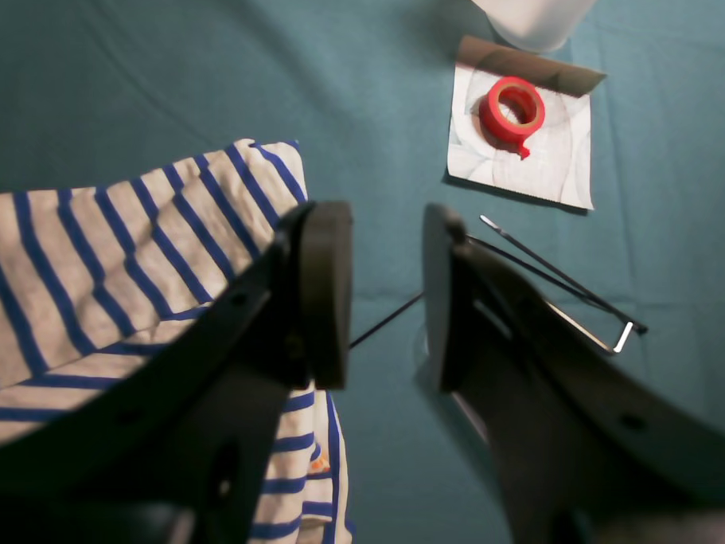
> Give me the depth of the red tape roll. Measure in cm.
33.0 cm
> the red tape roll how wide
Measure in cm.
4.5 cm
